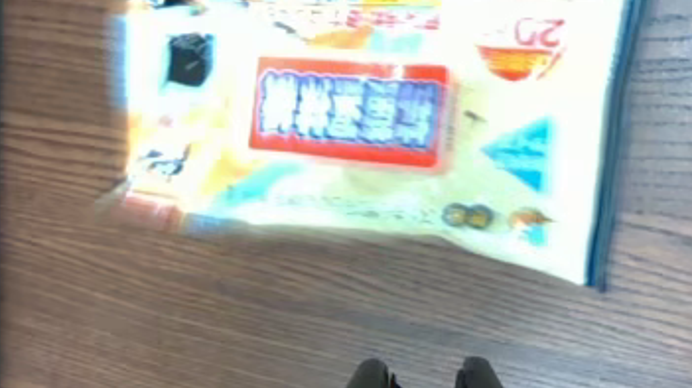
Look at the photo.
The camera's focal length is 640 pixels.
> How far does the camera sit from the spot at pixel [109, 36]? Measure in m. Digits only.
0.333
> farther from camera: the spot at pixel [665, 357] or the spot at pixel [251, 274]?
spot at pixel [251, 274]
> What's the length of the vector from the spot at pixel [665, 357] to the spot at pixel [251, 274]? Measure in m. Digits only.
0.204
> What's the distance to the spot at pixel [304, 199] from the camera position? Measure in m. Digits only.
0.297
